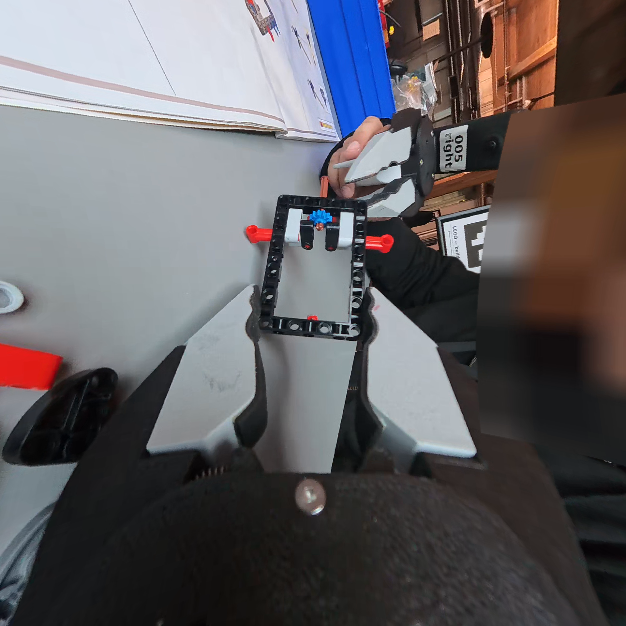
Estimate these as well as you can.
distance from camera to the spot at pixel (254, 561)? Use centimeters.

About 4.2 cm

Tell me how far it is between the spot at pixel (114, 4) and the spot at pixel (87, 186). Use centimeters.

About 8.2 cm

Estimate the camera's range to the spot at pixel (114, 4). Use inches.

About 4.0 in

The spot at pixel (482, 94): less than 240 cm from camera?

No

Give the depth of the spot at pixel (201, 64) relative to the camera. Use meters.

About 0.141 m

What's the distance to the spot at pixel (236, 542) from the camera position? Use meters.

About 0.044 m

